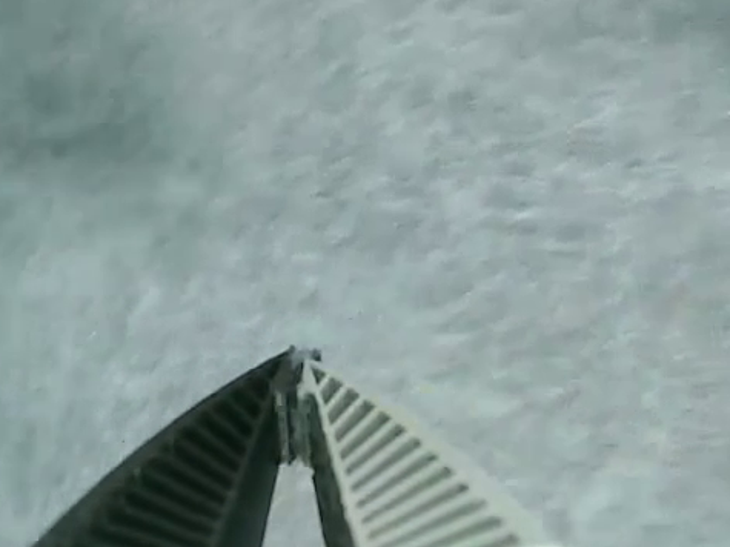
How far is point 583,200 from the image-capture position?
0.620 ft

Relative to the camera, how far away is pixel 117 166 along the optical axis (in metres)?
0.19

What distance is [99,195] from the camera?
187mm

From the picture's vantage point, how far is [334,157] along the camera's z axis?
187 millimetres

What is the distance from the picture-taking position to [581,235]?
0.622ft

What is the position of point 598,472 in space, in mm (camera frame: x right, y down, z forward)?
(63, 54, 193)

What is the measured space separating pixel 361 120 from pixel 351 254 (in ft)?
0.12

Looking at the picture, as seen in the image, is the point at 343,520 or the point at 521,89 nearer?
the point at 343,520

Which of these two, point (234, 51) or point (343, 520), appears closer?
point (343, 520)

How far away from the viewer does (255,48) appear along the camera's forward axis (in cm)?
18.6

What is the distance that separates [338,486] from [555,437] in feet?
0.36

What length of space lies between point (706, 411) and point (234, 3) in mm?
167

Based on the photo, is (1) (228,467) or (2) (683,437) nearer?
(1) (228,467)

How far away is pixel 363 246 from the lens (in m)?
0.19

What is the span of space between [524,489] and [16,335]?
0.481 feet

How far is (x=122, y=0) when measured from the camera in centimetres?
18.5

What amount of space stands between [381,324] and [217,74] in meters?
0.08

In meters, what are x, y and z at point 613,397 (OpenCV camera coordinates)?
(0.067, 0.033, 0.192)

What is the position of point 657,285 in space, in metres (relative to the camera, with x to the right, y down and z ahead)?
(0.077, 0.003, 0.190)

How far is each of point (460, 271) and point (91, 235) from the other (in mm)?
102

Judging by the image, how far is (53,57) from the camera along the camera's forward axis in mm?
185
